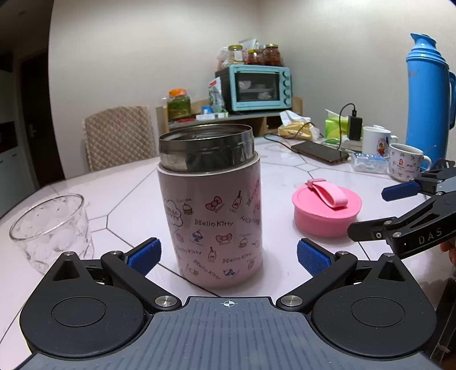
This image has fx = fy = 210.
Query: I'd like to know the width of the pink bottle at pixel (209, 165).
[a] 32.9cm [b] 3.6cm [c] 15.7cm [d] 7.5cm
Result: [d] 7.5cm
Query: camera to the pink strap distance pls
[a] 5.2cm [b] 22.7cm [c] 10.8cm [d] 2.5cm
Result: [b] 22.7cm
